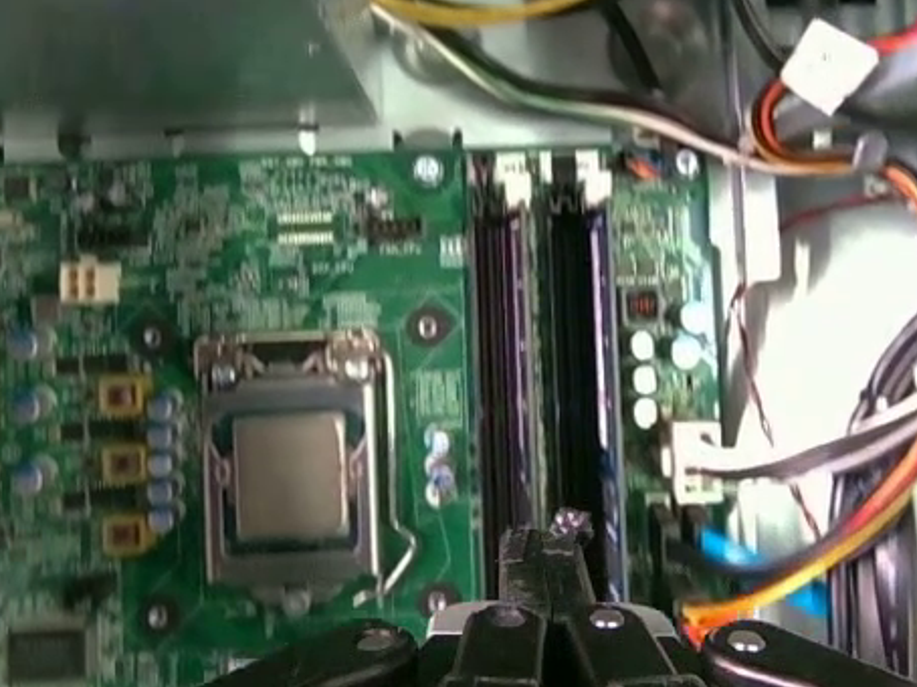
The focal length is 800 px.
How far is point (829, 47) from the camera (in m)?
0.151
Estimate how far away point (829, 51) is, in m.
0.152
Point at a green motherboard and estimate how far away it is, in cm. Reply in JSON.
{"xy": [178, 429], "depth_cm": 21.5}
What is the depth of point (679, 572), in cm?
20.9
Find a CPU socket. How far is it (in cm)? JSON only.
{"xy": [289, 409], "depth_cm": 21.4}
